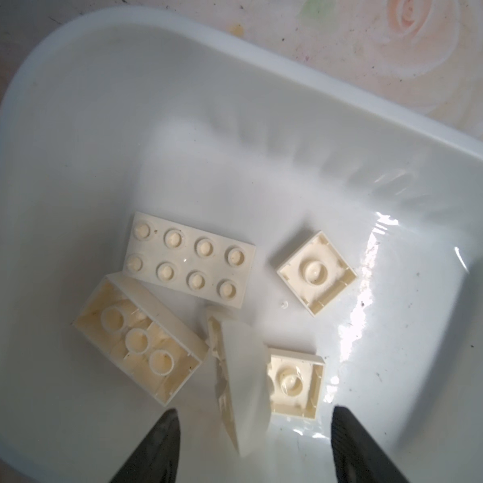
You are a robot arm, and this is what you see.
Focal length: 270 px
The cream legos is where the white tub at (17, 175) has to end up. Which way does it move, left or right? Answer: right
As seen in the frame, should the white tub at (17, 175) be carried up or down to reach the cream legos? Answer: down
